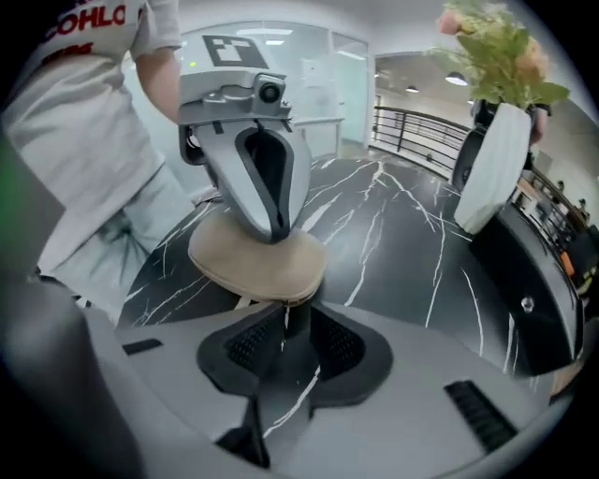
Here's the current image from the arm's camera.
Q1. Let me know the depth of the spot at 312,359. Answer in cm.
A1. Approximately 9.4 cm.

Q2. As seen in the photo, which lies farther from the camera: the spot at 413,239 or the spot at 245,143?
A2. The spot at 413,239.

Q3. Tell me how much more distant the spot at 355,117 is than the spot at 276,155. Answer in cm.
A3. Approximately 216.8 cm.

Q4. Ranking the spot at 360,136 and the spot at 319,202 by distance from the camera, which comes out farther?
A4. The spot at 360,136.

